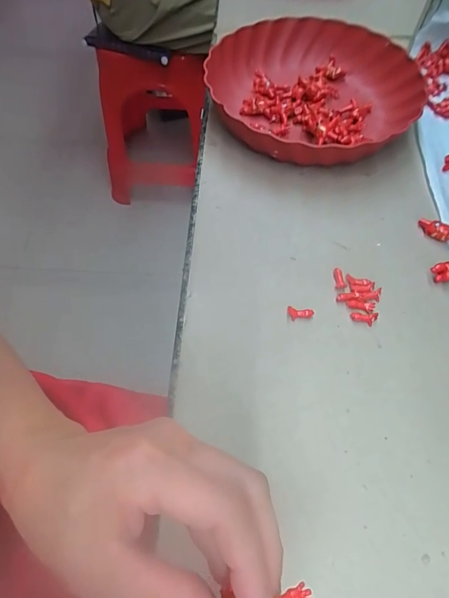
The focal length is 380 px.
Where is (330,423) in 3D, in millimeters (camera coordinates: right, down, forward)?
(80, 94, 284)

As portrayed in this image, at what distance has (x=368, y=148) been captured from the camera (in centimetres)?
37.4

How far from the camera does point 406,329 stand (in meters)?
0.32

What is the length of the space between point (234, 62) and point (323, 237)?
27.4 centimetres

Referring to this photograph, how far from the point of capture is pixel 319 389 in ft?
0.98

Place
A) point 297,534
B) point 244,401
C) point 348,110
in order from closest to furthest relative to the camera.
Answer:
point 297,534, point 244,401, point 348,110

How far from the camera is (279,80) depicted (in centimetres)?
50.3

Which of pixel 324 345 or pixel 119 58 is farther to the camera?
pixel 119 58

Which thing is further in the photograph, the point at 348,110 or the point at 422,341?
the point at 348,110

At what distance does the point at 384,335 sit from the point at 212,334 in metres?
0.14

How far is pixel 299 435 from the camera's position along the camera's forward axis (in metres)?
0.28

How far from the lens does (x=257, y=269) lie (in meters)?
0.35

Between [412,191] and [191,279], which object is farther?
[412,191]

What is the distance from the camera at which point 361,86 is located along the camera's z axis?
472 mm

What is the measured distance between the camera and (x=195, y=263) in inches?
13.93

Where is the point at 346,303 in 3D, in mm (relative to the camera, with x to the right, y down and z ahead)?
(106, 4, 329)

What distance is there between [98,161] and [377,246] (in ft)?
4.45

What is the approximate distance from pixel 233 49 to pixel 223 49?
19mm

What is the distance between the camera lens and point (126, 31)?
0.88 metres

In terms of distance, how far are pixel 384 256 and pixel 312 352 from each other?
12.4 centimetres

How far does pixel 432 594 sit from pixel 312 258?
0.26m

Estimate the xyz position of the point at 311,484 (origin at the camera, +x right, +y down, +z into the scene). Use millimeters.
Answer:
(60, 129, 262)

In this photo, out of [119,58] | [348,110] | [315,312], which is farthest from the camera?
[119,58]
